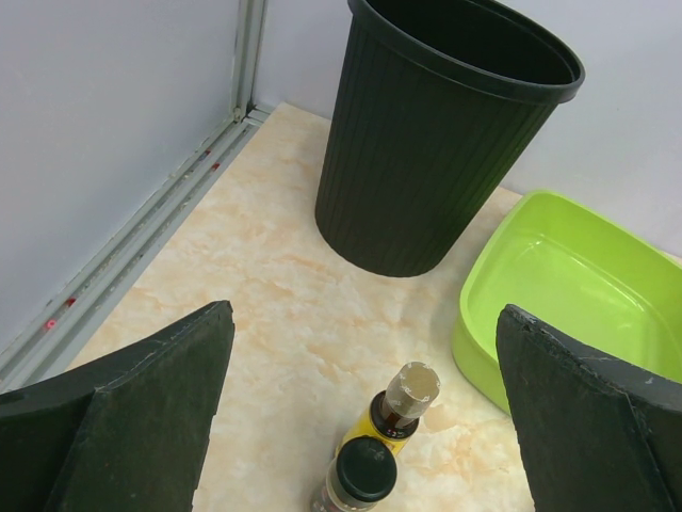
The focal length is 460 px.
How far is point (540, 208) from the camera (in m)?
0.66
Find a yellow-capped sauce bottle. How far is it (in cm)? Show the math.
Pixel: (388, 420)
Edge pixels: (372, 401), (413, 432)
Size in pixels = √((413 − 372)² + (432 − 401)²) = 51 px
Actual size ≈ 3.4 cm
Depth = focal length × actual size ÷ size in pixels = 460 × 3.4 ÷ 51 = 30.7 cm
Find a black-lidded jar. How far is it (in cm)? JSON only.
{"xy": [360, 479], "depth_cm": 28.5}
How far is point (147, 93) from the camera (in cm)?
50.8
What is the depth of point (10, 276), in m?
0.40
